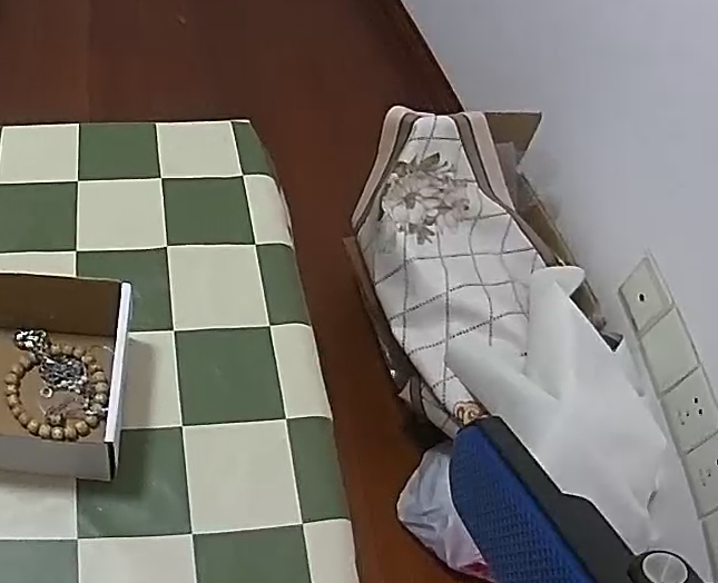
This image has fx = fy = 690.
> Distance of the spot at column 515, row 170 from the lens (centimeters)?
105.8 centimetres
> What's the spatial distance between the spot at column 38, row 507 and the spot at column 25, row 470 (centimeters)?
2.8 centimetres
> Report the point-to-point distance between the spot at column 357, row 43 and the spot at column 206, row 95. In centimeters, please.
44.3 centimetres
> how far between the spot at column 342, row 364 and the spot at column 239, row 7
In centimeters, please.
99.0 centimetres
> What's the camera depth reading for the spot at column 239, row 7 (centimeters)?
157.7 centimetres
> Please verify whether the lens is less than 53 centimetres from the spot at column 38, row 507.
yes
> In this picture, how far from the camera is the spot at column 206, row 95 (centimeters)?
136.0 centimetres
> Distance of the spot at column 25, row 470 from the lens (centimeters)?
41.3 centimetres
